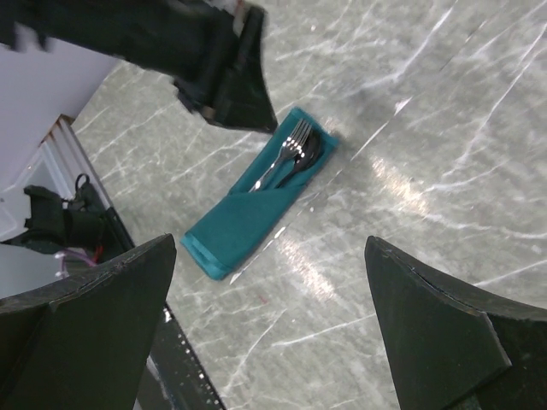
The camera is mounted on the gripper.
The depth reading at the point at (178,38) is 24.5 centimetres.
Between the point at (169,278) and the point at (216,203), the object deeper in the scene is the point at (216,203).
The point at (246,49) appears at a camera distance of 27.0 centimetres.
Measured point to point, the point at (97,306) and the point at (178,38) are 21.8 centimetres apart.
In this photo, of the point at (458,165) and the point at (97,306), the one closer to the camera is the point at (97,306).
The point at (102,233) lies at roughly 56.8 centimetres from the camera.
